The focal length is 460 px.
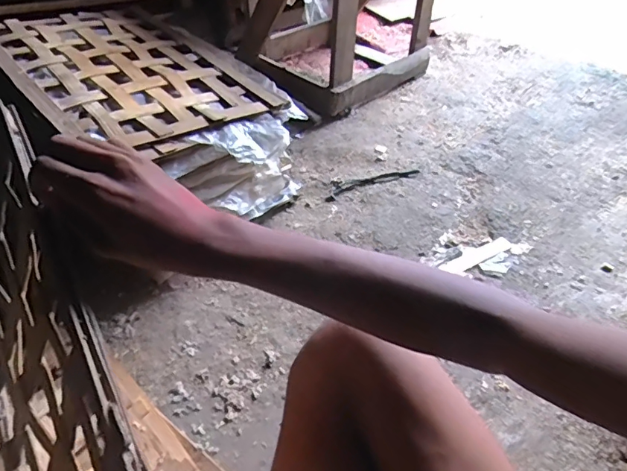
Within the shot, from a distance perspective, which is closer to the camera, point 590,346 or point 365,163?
point 590,346

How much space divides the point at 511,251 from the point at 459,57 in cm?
103.0

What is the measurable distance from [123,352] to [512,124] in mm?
1116

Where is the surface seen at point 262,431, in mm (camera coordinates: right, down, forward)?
(-70, 272, 653)

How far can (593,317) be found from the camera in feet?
2.53

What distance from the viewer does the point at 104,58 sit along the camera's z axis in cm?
85.4

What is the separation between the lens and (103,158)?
1.107 ft

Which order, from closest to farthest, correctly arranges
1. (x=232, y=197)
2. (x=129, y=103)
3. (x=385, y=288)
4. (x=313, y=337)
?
(x=385, y=288) → (x=313, y=337) → (x=129, y=103) → (x=232, y=197)

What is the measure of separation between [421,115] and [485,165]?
0.29 m

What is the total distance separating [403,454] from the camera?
1.397 ft

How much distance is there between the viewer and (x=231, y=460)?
623mm

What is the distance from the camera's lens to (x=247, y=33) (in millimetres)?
1349

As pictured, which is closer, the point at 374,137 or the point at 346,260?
the point at 346,260

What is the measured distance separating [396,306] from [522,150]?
0.96 metres

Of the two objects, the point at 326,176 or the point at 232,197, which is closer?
the point at 232,197

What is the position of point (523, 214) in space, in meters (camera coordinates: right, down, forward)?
(0.450, -0.045, 0.962)

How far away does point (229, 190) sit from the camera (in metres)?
0.84

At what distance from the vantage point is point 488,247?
88.8cm

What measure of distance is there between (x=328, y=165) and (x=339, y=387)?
2.467ft

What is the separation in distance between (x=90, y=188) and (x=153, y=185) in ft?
0.14

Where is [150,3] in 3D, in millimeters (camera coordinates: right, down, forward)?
(-515, -735, 1484)

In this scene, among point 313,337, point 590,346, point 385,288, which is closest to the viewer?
point 590,346

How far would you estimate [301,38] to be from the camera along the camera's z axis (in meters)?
1.57
